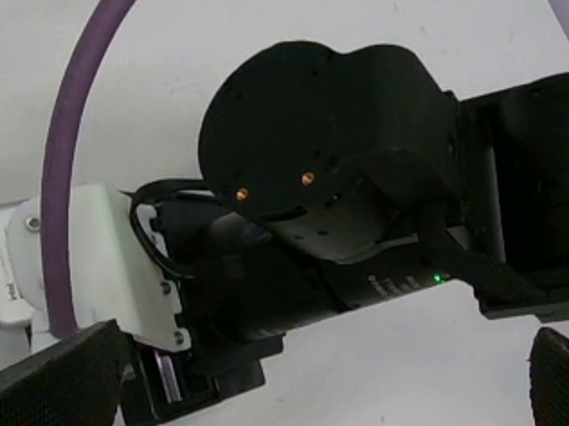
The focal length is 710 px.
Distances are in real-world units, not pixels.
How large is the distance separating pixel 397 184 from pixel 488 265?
0.04 m

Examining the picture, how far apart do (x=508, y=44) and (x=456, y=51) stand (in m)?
0.10

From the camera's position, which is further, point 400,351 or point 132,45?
point 400,351

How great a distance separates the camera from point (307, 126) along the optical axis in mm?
200

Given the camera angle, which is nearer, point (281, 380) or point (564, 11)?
point (281, 380)

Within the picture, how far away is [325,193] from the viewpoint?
0.636 feet

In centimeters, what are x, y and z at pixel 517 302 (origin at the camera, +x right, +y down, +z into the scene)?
(7.9, 3.0, 23.0)

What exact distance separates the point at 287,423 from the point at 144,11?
0.971 ft

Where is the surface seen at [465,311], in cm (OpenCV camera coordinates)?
(15.4, 8.4, 58.6)

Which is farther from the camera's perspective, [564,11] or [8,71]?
[564,11]

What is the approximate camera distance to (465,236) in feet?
0.72

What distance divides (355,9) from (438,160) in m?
0.46

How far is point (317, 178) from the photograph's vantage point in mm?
193

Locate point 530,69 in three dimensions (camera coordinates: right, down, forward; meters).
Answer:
(0.275, -0.161, 0.775)

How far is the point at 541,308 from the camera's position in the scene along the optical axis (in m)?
0.23

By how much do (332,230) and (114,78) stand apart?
0.990ft

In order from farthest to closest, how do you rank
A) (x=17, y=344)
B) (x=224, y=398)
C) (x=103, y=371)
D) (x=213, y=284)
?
(x=17, y=344) → (x=224, y=398) → (x=213, y=284) → (x=103, y=371)

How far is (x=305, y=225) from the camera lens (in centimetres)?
20.6

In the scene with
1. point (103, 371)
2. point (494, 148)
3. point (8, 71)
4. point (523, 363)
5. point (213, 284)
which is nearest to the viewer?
point (103, 371)

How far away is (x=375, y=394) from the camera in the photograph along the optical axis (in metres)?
0.50

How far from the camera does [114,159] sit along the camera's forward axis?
1.481 ft

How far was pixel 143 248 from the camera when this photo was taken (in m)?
0.26
